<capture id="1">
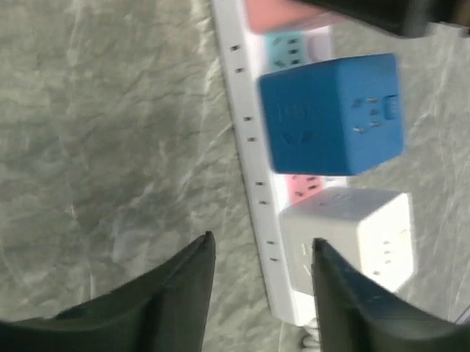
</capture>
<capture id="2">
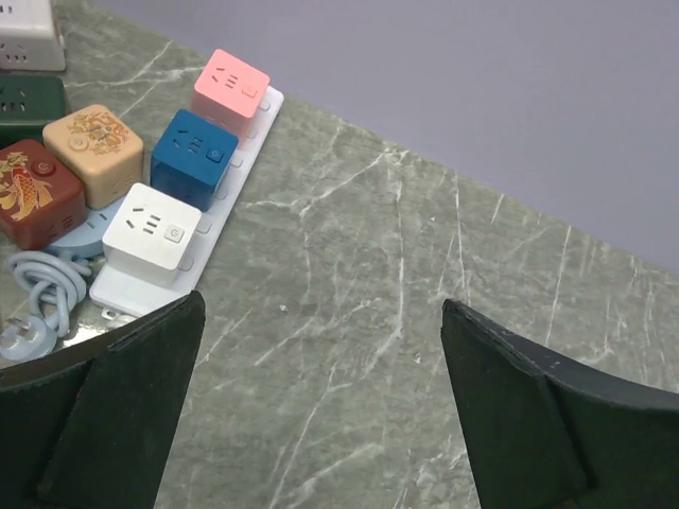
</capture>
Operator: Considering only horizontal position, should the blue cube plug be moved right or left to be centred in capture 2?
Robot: right
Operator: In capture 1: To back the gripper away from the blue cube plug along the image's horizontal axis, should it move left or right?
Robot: left
